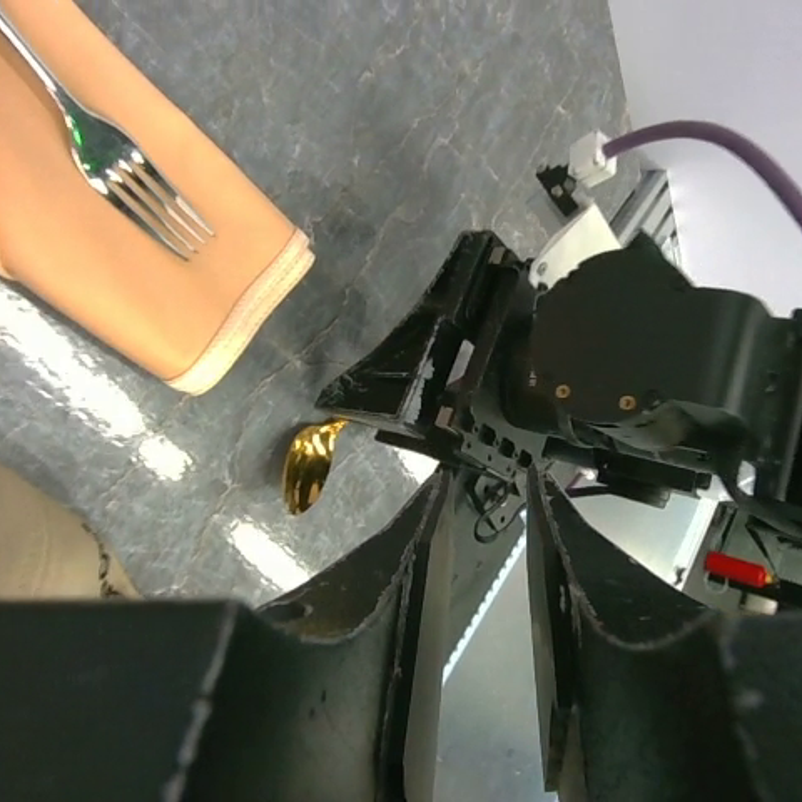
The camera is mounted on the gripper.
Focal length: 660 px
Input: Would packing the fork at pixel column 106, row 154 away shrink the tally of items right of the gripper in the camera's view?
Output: No
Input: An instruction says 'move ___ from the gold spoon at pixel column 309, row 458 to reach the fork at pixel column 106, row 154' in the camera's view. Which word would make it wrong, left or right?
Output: Right
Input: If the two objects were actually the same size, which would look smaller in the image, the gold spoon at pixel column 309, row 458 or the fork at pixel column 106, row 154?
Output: The gold spoon
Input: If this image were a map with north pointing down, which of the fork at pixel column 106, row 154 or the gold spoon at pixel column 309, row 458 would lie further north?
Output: The gold spoon
